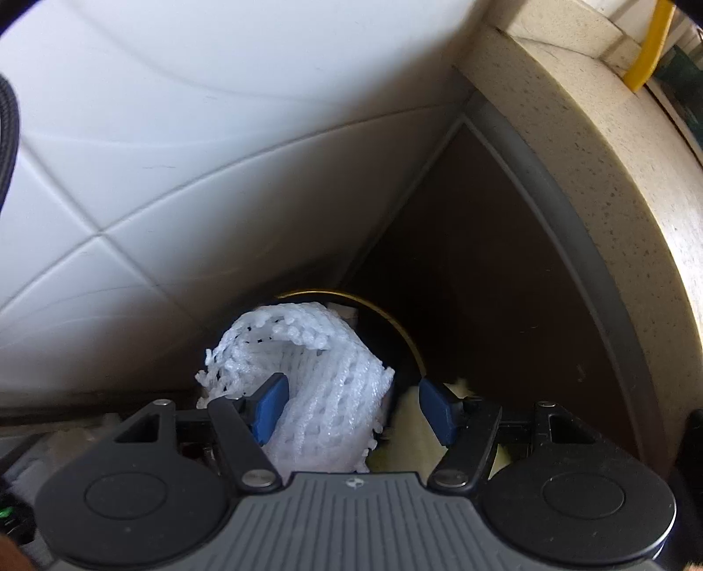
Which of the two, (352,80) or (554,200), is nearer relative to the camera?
(352,80)

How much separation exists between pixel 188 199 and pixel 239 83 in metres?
0.059

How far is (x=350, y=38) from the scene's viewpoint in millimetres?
89

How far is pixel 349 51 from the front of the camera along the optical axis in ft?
0.312

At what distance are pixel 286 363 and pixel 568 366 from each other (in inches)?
7.33

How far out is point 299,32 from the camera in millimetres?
77

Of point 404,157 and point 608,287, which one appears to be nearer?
point 608,287

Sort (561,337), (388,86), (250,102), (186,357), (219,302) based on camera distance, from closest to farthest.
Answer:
(250,102)
(388,86)
(561,337)
(219,302)
(186,357)

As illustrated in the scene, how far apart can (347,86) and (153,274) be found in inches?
5.40

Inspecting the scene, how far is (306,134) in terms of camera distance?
0.436 ft

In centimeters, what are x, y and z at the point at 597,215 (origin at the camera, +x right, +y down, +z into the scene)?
(10.9, -4.1, 11.3)

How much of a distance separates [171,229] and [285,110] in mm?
76

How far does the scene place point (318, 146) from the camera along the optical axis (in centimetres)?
14.6

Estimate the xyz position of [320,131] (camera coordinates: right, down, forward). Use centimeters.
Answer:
(-1.5, -8.1, 13.6)

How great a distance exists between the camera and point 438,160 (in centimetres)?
21.0

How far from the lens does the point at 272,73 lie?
0.293 ft

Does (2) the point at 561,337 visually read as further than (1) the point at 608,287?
Yes

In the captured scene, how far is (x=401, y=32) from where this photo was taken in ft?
0.310

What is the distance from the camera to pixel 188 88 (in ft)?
0.248

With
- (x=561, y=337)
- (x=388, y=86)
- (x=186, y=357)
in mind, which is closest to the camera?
(x=388, y=86)

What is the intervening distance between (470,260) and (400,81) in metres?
0.146

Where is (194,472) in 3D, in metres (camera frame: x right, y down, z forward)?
(-0.034, 0.035, 0.058)

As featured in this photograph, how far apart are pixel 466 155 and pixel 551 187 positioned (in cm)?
6.4
